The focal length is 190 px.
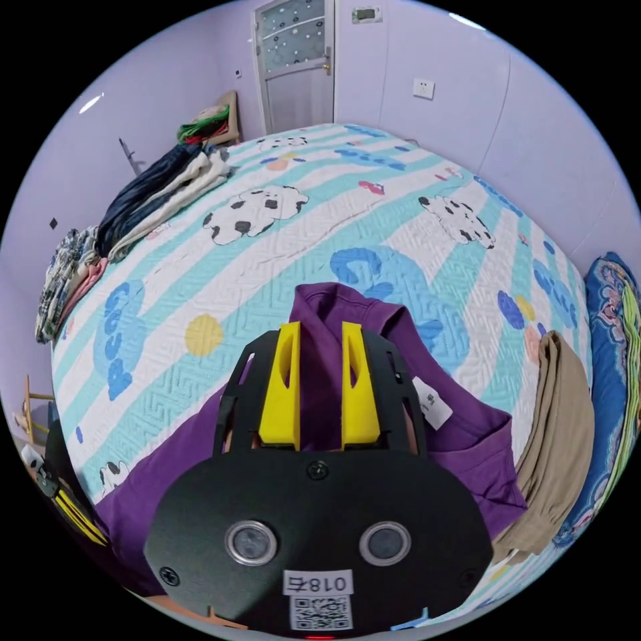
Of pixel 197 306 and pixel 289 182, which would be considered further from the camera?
pixel 289 182

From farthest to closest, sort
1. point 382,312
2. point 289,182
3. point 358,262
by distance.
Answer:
point 289,182 → point 358,262 → point 382,312

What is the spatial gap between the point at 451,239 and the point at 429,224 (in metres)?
0.05

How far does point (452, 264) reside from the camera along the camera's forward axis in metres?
0.26

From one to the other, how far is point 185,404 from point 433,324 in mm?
322

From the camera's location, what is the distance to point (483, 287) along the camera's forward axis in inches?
9.65

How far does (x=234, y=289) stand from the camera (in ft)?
0.79

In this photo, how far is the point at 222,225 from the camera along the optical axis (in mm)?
296

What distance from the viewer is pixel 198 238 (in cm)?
29.0

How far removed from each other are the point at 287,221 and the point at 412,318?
0.25 metres

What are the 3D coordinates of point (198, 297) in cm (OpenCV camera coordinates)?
(-18.5, -4.3, 24.0)

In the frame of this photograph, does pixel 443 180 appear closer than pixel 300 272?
No

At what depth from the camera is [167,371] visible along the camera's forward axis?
0.20 metres

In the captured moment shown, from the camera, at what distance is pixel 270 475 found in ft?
0.14

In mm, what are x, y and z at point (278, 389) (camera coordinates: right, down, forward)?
(-19, 27, 76)

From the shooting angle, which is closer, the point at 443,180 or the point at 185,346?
the point at 185,346

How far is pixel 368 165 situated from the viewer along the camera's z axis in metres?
0.42

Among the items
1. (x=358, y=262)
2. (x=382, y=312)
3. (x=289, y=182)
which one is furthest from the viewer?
(x=289, y=182)

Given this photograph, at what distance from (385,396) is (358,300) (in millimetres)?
147

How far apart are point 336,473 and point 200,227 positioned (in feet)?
1.44

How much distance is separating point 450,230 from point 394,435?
0.41 meters

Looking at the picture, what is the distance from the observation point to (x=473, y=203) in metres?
0.38

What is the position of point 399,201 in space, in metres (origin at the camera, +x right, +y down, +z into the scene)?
(0.164, -0.270, 0.333)
